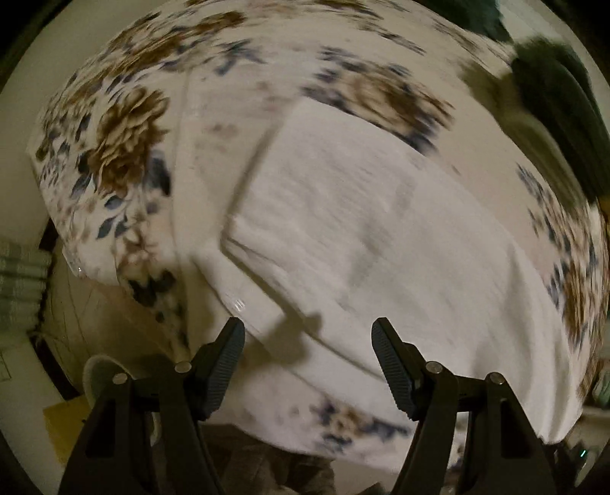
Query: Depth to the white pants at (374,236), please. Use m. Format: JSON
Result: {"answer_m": 0.185}
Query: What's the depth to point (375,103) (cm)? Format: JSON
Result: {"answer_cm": 23.5}
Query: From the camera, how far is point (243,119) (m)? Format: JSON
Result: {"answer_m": 0.209}
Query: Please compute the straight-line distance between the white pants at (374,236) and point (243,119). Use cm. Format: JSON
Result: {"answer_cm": 17.9}
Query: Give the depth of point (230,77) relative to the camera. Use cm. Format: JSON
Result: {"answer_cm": 21.1}
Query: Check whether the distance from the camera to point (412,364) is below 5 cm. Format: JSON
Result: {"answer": false}
